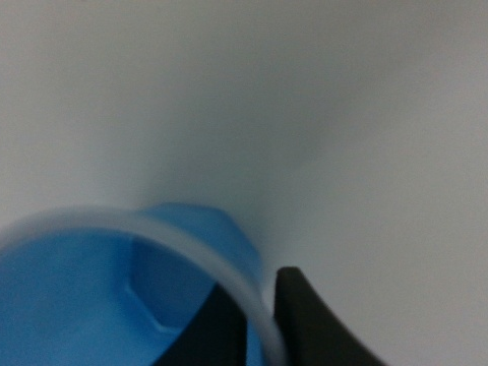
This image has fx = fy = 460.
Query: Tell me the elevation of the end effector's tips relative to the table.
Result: 38 mm.
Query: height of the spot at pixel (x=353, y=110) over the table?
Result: 0 mm.
